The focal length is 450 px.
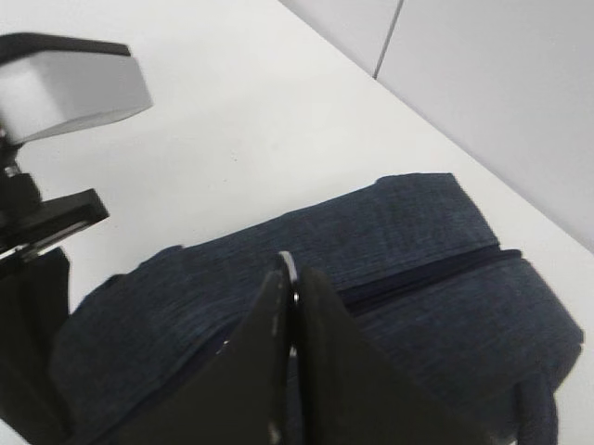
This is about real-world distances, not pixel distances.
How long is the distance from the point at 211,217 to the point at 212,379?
367 mm

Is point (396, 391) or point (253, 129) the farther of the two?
point (253, 129)

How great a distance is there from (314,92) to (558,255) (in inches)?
12.88

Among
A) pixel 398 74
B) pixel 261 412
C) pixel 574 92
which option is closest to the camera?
pixel 261 412

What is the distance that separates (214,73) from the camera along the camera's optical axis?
56.7 cm

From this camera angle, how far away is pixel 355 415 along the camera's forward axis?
0.061 meters

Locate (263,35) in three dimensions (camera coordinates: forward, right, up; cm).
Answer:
(63.5, -5.0, 23.6)

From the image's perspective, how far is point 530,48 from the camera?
16.37 inches

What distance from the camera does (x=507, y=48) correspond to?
1.421 feet

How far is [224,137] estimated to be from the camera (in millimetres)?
501

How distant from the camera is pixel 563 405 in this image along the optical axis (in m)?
0.361

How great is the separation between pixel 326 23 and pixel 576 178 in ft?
1.220

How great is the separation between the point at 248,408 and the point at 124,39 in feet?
2.008

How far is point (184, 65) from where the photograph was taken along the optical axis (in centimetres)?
56.9

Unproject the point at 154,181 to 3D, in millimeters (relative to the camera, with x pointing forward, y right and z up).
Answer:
(450, -142, 24)

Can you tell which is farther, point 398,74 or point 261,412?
point 398,74

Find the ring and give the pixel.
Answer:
[289,262]

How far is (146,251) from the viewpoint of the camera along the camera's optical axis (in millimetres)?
400
